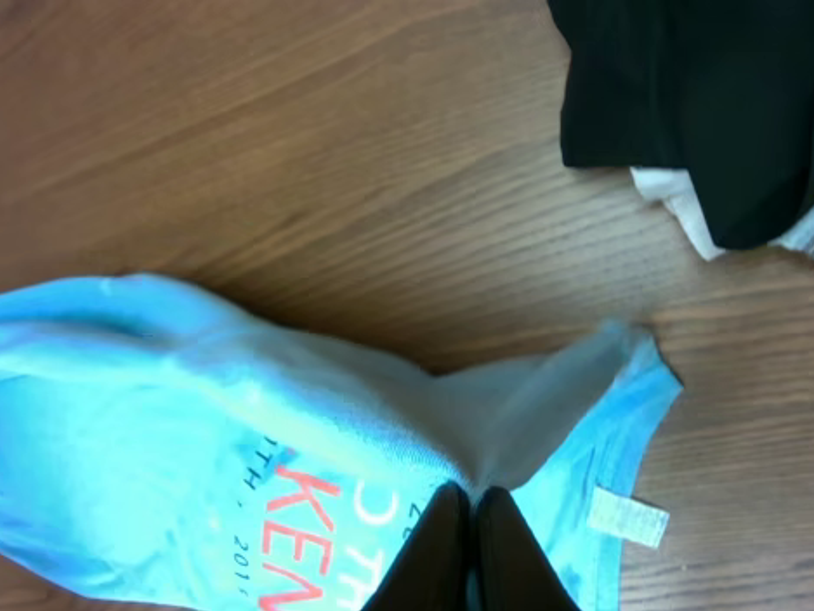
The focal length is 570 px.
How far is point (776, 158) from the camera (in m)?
0.223
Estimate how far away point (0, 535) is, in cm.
52.0
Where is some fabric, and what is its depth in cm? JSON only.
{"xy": [195, 457], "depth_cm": 44.4}
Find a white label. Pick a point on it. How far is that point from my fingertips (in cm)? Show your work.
Where the fingertips would meet: pixel (469, 516), depth ~ 9.5 cm
White label: pixel (627, 519), depth ~ 36.1 cm
Ahead = object depth - fingertip depth = 36.1 - 9.5 = 26.6 cm
Right of the fingertips ~ 10.1 cm
Down from the fingertips ~ 10.0 cm
Distance = sqrt(ahead**2 + right**2 + down**2) = sqrt(26.6**2 + 10.1**2 + 10.0**2) = 30.2 cm
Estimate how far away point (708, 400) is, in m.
0.340
